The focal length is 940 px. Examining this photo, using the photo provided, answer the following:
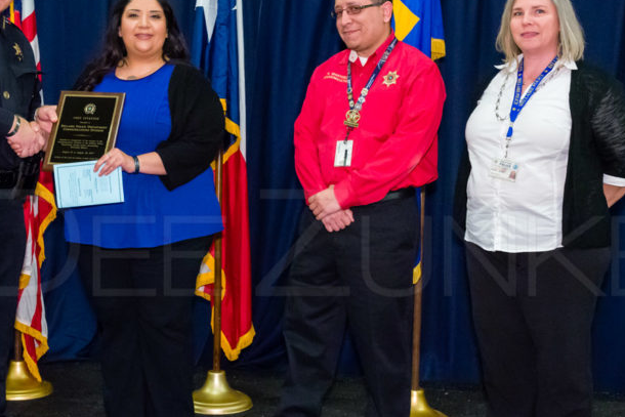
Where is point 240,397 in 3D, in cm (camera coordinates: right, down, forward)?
(-30, 79, 390)

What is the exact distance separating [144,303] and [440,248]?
1808 mm

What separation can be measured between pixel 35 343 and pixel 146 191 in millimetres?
1498

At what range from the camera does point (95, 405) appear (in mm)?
3831

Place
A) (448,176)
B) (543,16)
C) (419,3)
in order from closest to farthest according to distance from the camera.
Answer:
(543,16) < (419,3) < (448,176)

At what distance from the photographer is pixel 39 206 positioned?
3958 mm

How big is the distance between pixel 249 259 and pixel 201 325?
0.64m

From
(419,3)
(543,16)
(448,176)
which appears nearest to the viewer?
(543,16)

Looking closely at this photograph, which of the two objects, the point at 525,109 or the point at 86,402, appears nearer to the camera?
the point at 525,109

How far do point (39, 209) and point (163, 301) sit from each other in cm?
123

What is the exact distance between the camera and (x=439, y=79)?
2.96 m

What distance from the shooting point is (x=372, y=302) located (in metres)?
2.92

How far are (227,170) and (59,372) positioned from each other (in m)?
1.34

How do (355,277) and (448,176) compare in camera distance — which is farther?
(448,176)

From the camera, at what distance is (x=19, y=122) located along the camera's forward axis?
9.35 feet

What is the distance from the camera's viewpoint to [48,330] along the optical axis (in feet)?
15.1

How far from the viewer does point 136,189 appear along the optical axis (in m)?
2.95

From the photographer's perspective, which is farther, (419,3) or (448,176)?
(448,176)

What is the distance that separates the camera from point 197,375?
175 inches

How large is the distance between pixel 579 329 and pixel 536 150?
52 cm

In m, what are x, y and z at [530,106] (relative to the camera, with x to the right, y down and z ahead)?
(0.61, -0.29, 2.65)

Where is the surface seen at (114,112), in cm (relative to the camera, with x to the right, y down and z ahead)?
(-61, -30, 285)

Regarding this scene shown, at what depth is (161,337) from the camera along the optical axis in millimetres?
3034
